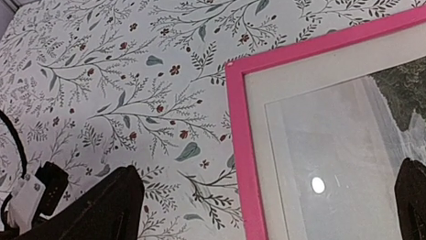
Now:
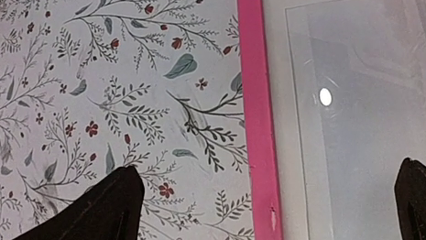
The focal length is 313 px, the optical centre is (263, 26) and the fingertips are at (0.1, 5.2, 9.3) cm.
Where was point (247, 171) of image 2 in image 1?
[242, 226]
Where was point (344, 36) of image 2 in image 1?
[310, 121]
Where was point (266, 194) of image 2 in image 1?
out of view
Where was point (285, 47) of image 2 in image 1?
[265, 132]
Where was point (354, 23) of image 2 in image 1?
[317, 110]
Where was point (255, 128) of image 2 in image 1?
[246, 193]
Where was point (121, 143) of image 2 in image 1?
[141, 212]
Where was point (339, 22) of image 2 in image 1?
[305, 110]
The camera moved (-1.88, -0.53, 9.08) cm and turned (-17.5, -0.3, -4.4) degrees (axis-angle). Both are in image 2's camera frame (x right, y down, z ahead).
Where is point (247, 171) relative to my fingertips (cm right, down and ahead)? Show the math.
Match in image 1: (242, 226)
Lens distortion: too large to triangulate
Depth ≈ 23.4 cm
Right of the camera ≈ -1.3 cm
Down from the camera ≈ 11.7 cm
From the fingertips = (right, down, depth) − fingertips = (-1.3, 11.7, 23.4) − (0.1, 5.2, 9.3) = (-1.4, 6.5, 14.1) cm
Between the fingers? no
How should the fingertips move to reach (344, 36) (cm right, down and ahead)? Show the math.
Match in image 1: (310, 121)
Lens distortion: small
Without the rotation = (310, 121) rotated by (17.5, 0.3, 4.4) degrees = (306, 26)
Parallax in x = 306 − 344 = -38 px
Pixels from centre = 306 − 263 = 43 px
Depth = (focal length × move right − pixels from centre × move ahead) ÷ parallax = (313 × (-1.88) − 43 × 9.08) ÷ (-38) = (-588.44 − 390.44) ÷ (-38) = -978.88 ÷ (-38) = 25.8 cm
Right of the camera ≈ 6.9 cm
Down from the camera ≈ 0.8 cm
From the fingertips = (right, down, depth) − fingertips = (6.9, 0.8, 25.8) − (0.1, 5.2, 9.3) = (6.8, -4.4, 16.5) cm
Between the fingers? no
